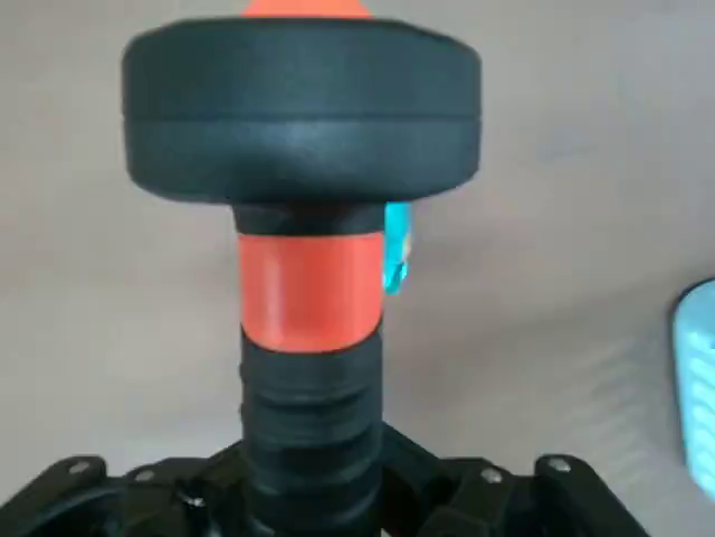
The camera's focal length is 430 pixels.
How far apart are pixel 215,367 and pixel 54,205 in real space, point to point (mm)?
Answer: 136 mm.
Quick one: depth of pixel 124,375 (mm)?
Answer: 278 mm.
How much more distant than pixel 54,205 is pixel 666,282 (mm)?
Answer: 44 mm.
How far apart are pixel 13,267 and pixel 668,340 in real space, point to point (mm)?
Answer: 433 mm.
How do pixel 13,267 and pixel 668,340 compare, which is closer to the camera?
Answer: Pixel 13,267.
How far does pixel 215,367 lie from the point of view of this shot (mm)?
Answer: 282 mm.
